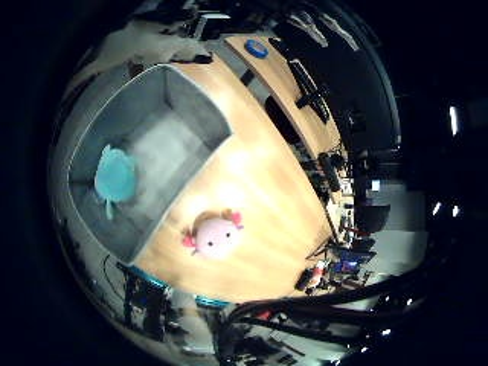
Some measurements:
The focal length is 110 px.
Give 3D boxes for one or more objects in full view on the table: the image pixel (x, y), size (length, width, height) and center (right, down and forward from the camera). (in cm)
pink axolotl plush toy: [214, 238], [16.9, 10.1, 9.3], [-8.5, 14.0, 31.5] cm

